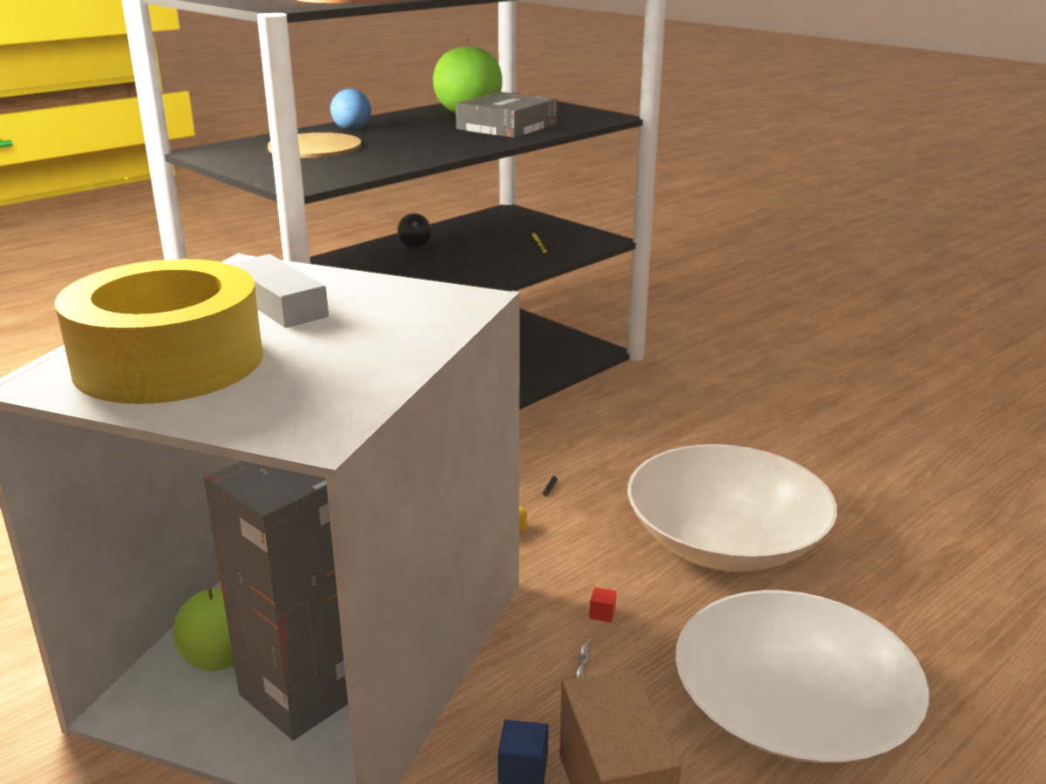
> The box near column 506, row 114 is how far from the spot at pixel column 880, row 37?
3280 millimeters.
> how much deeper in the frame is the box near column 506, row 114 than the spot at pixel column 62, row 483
384 millimeters.
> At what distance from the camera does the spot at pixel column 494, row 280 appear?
1093 millimeters.
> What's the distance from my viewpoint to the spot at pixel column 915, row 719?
688 millimeters.
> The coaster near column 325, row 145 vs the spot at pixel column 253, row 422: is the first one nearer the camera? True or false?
False.
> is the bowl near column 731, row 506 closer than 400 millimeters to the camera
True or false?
False.
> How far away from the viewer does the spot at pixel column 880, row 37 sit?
3834 millimeters.
